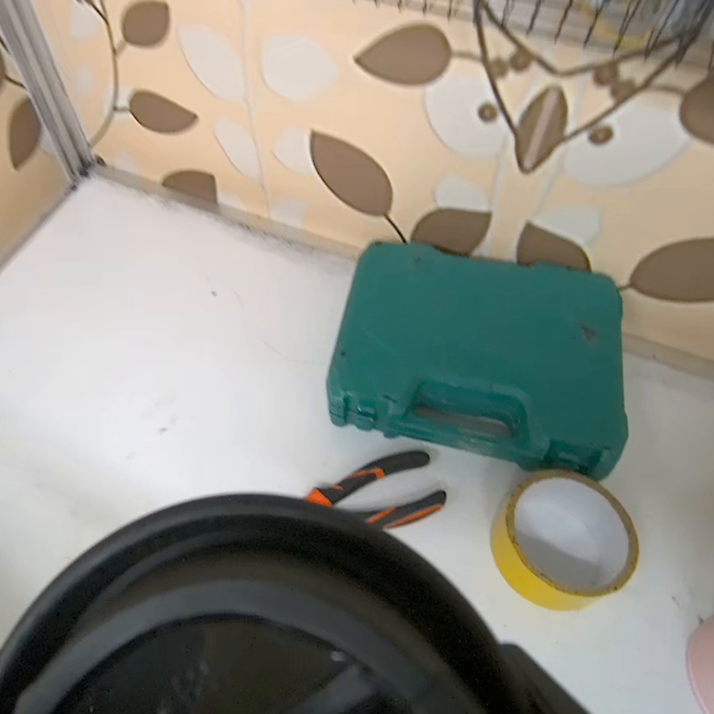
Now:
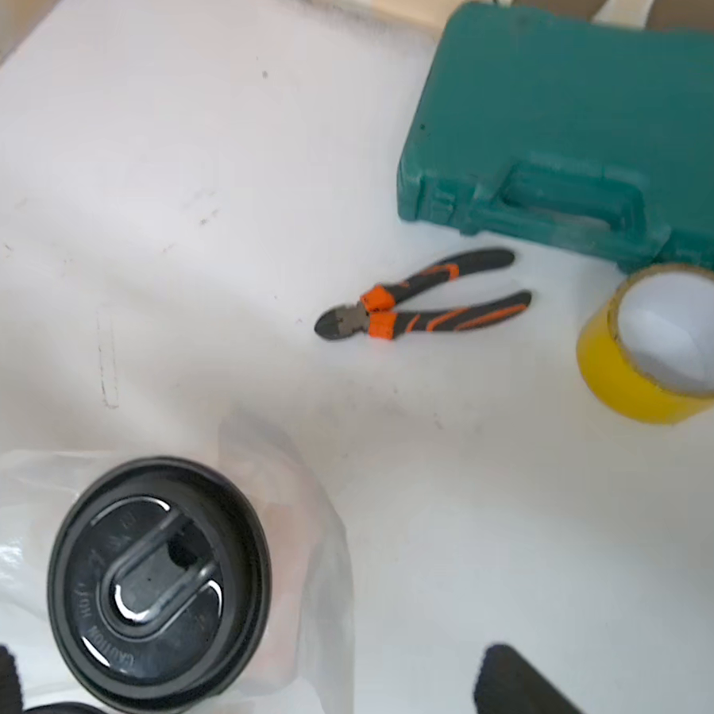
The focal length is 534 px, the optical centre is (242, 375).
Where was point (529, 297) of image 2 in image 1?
[444, 495]
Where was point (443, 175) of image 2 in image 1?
[362, 395]
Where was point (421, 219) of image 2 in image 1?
[349, 424]
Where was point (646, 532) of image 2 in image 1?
out of view
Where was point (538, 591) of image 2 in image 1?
out of view
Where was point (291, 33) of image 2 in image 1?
[234, 257]
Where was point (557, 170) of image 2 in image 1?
[454, 387]
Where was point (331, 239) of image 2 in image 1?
[275, 443]
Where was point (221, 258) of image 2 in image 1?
[180, 464]
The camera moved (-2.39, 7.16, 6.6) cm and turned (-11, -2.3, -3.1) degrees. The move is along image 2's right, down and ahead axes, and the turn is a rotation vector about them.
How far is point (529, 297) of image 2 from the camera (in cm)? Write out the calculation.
Match in image 1: (444, 495)
Lens distortion: small, but non-square pixels can throw off triangulation
Estimated depth ≈ 39.5 cm
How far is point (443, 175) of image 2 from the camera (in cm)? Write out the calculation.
Match in image 1: (362, 395)
Lens distortion: small, but non-square pixels can throw off triangulation
Estimated depth ≈ 39.7 cm
